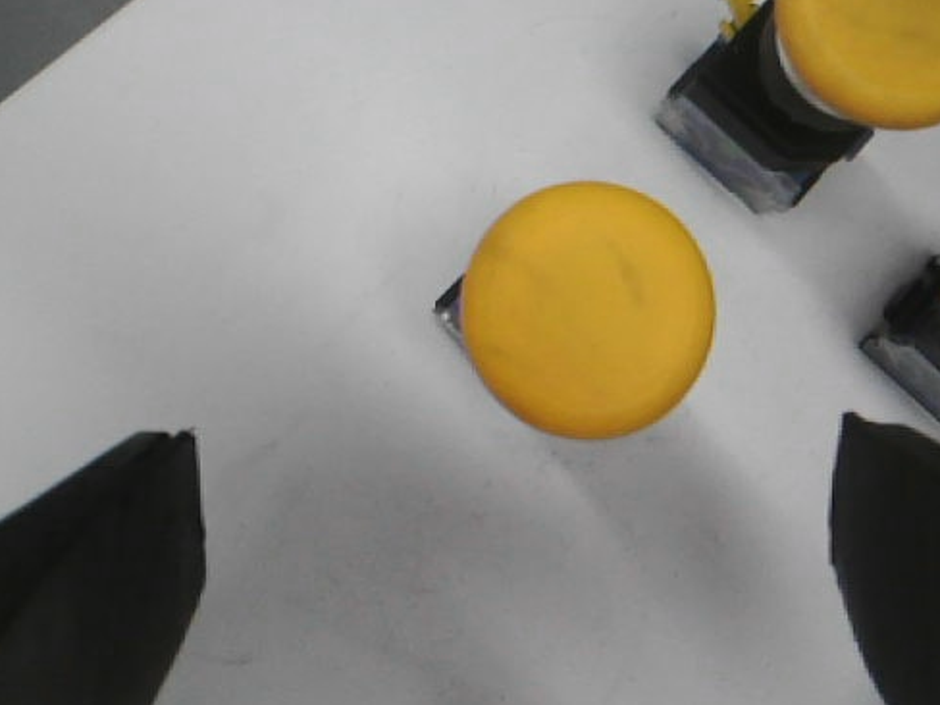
Input: What is the depth value of the yellow button located at (x=588, y=297), in centimeters? A rough figure will do. Just the number.
Output: 14
Input: For a two-finger grasp, how wide is the yellow button located at (x=588, y=297), in centimeters? A rough figure will do. Just the number.
Output: 4
